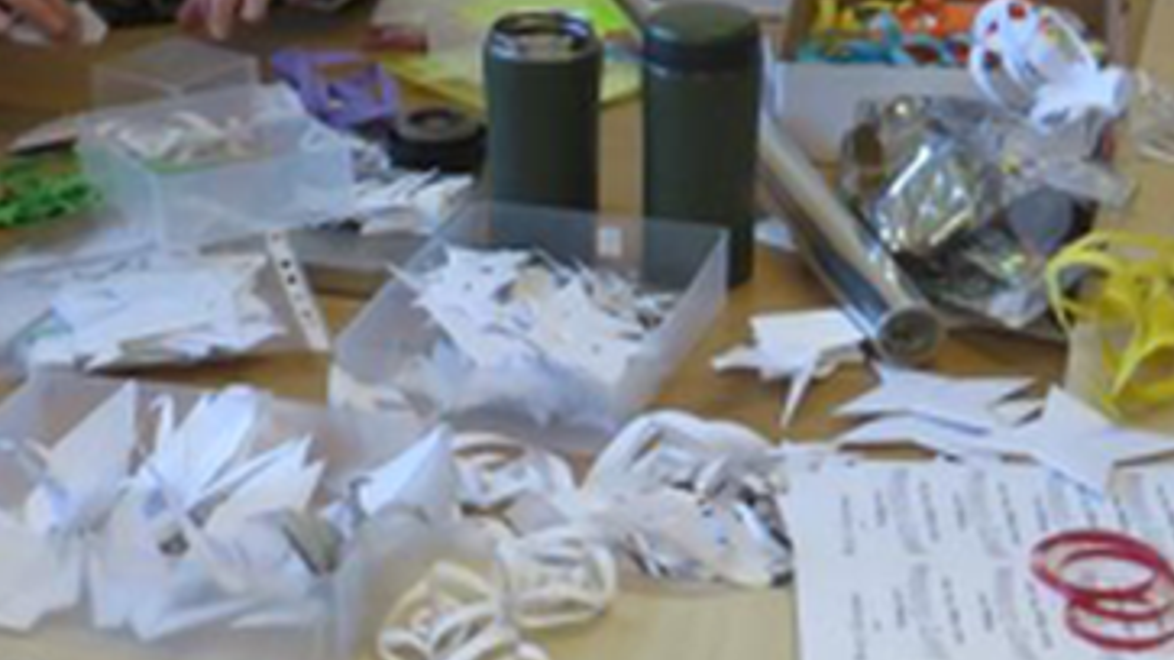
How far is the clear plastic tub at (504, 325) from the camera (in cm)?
131.6
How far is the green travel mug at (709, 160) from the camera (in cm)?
140.3
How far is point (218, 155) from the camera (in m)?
1.534
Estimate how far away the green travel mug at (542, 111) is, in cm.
143.0
